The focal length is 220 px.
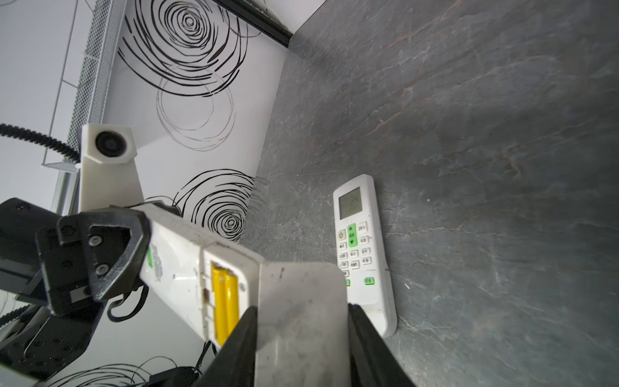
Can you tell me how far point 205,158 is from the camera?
24.01 inches

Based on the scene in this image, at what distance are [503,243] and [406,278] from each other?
0.07 meters

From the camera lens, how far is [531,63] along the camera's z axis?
5.78 inches

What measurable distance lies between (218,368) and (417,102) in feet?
0.80

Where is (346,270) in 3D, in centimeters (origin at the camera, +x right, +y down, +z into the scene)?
(4.6, 7.6, 22.6)

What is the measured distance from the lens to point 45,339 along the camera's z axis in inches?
8.38

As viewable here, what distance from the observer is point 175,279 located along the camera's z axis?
12.9 cm

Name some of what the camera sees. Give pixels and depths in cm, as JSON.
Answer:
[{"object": "white battery cover", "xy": [301, 294], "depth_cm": 8.3}]

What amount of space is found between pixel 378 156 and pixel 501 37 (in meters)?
0.13

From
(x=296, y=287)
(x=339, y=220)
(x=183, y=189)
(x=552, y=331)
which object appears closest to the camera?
(x=296, y=287)

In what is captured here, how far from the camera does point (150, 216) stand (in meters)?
0.14

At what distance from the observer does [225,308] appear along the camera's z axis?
0.329ft

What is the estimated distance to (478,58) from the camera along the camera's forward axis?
176 mm

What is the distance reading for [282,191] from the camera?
0.44 m

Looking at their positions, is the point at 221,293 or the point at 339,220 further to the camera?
the point at 339,220

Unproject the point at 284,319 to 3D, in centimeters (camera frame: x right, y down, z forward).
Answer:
(-0.7, 4.4, 8.0)

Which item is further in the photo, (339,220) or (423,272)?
(339,220)

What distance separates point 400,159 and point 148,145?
59.2cm
